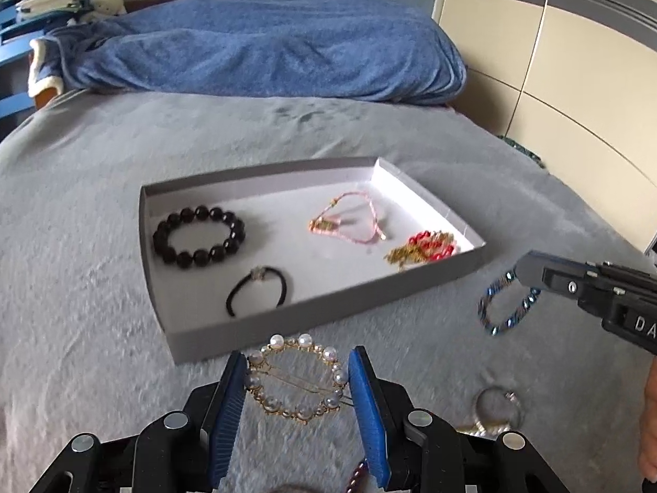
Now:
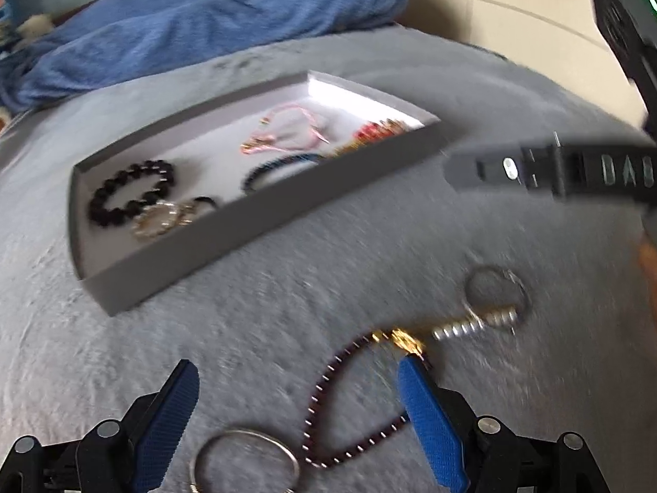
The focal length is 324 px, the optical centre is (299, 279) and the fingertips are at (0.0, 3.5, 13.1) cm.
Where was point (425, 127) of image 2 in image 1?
[473, 250]
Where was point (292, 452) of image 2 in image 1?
out of view
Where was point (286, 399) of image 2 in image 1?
[334, 471]
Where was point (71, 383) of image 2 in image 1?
[125, 418]
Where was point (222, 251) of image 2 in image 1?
[292, 331]
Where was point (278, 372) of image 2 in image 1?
[330, 448]
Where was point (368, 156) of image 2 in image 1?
[425, 274]
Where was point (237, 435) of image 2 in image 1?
out of view
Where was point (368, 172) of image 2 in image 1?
[419, 285]
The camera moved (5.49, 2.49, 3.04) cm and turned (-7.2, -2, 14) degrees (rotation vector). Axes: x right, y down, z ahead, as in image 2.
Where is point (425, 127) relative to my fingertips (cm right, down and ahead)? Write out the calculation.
Same point in image 1: (473, 250)
Lens distortion: too large to triangulate
Estimated depth ≈ 22.8 cm
Right of the camera ≈ 10.3 cm
Down from the camera ≈ -12.4 cm
From the fingertips = (right, down, depth) - fingertips = (10.3, -12.4, 22.8) - (0.0, 3.5, 13.1) = (10.3, -15.9, 9.7) cm
Between the fingers? no
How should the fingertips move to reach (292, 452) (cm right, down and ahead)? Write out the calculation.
Same point in image 1: out of view, so can't triangulate
Estimated depth ≈ 12.5 cm
Right of the camera ≈ -0.3 cm
Down from the camera ≈ 7.4 cm
From the fingertips = (right, down, depth) - fingertips = (-0.3, 7.4, 12.5) - (0.0, 3.5, 13.1) = (-0.3, 3.9, -0.6) cm
Between the fingers? no
